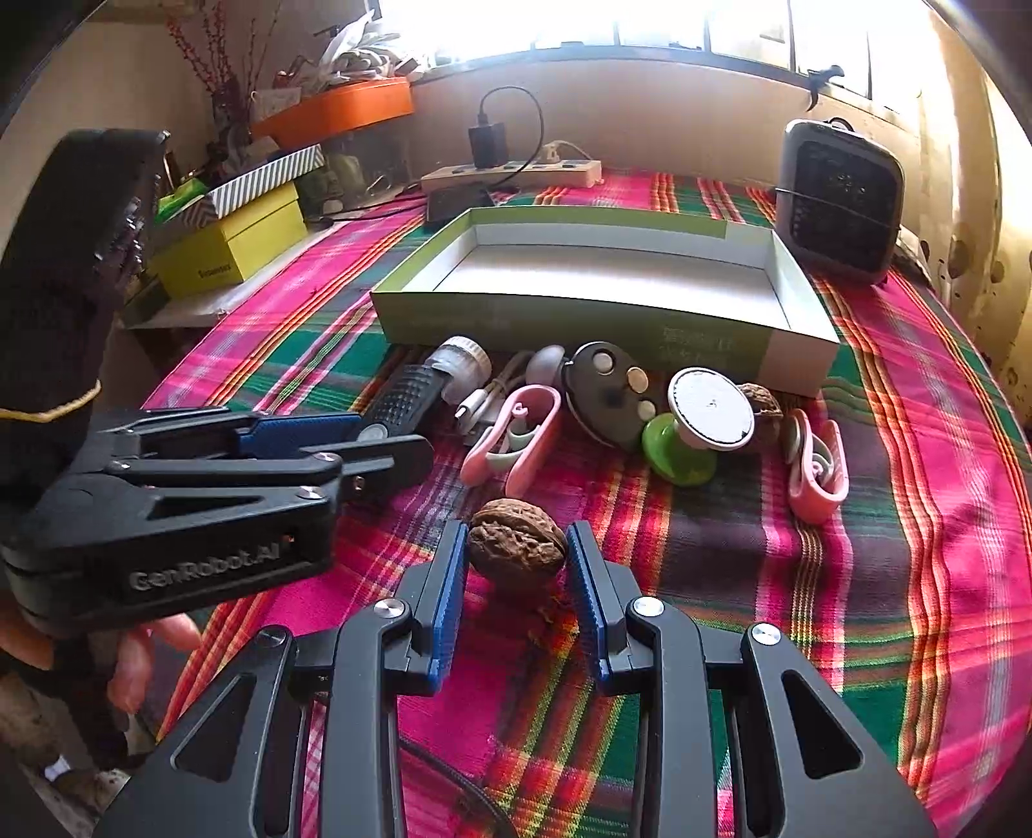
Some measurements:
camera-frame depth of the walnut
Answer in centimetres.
The camera is 10.7 cm from the walnut.
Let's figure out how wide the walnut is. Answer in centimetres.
About 2.9 cm across.
